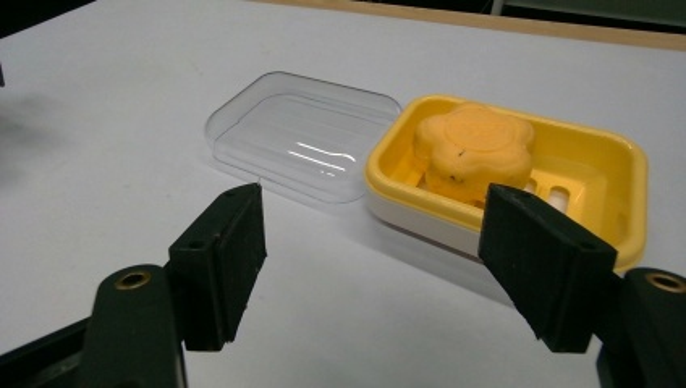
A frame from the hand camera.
Estimate how far from the lens the dish at (601, 170) is. [inches] Use a full sentence.
The distance from the camera to the dish at (601, 170) is 7.7 in.

Estimate how far from the lens the surface at (123, 240) is. [inches] Use a full sentence.
The distance from the camera to the surface at (123, 240) is 8.4 in.

Estimate how far from the lens the surface at (322, 274) is. [inches] Use a full sentence.
The distance from the camera to the surface at (322, 274) is 7.4 in.

Estimate how far from the lens the surface at (563, 92) is. [inches] Use a full sentence.
The distance from the camera to the surface at (563, 92) is 11.1 in.

Estimate how far from the lens the surface at (201, 356) is. [inches] Use a full sentence.
The distance from the camera to the surface at (201, 356) is 6.4 in.

Estimate how far from the lens the surface at (368, 199) is. [inches] Use a full sentence.
The distance from the camera to the surface at (368, 199) is 7.7 in.

Which is closest to the camera between the surface at (474, 325) and the surface at (348, 141)? Use a full sentence.
Of the surface at (474, 325) and the surface at (348, 141), the camera is closer to the surface at (474, 325).

